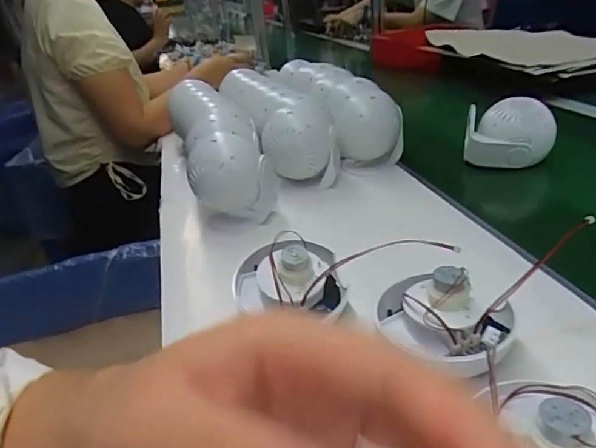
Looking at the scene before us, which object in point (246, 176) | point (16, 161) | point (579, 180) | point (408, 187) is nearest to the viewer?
point (246, 176)

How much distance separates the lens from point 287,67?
1.085 m

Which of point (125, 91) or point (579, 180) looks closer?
point (579, 180)

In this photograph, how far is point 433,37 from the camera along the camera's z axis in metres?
1.342

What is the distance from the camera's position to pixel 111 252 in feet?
3.144

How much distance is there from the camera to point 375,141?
771mm

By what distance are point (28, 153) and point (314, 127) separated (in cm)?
137.9

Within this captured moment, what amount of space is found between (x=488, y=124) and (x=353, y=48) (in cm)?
168.8

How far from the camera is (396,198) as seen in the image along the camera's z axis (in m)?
0.679

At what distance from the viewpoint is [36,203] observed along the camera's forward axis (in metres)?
1.897

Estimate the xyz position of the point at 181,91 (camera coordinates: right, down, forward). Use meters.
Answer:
(-0.236, -0.267, 0.971)

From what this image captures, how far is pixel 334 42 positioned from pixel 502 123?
1.853 m

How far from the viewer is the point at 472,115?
2.447 ft

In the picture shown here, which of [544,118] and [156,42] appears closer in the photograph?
[544,118]

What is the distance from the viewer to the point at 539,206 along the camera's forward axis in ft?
2.460

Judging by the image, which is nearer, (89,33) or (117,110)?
(89,33)

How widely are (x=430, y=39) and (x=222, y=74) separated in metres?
0.653

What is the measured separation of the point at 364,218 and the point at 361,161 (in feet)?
0.521

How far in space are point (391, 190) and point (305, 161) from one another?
134 millimetres

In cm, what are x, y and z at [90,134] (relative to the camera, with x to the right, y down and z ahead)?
(-47.5, -20.4, 109.4)

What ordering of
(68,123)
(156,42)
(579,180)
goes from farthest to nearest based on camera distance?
1. (156,42)
2. (68,123)
3. (579,180)

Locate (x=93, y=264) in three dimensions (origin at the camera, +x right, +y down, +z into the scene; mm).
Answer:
(-414, 82, 959)

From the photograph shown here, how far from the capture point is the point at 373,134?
2.485 feet
